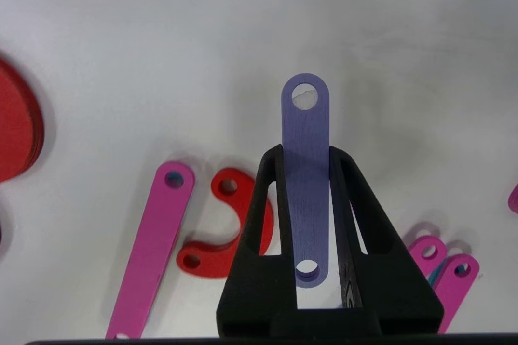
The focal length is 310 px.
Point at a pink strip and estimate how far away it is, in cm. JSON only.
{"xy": [174, 178], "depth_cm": 16.6}
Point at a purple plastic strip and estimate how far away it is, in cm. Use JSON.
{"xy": [305, 124], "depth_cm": 11.8}
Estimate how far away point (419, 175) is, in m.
0.174
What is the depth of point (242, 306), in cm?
6.8
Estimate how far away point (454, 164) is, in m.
0.173
